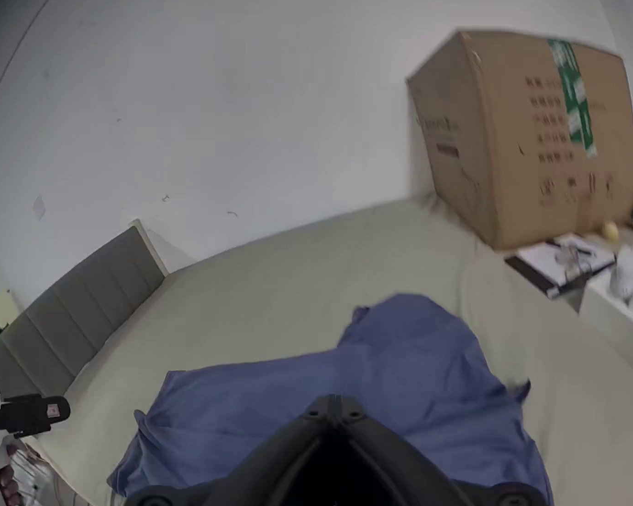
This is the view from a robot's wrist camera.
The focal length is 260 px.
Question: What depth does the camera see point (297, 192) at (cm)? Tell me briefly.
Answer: Around 116.3 centimetres.

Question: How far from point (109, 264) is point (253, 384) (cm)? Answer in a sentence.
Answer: The distance is about 113.8 centimetres.

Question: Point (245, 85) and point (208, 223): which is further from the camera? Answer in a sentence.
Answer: The farther one is point (208, 223).

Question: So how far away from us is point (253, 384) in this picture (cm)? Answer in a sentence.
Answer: It's roughly 39.5 centimetres from the lens.

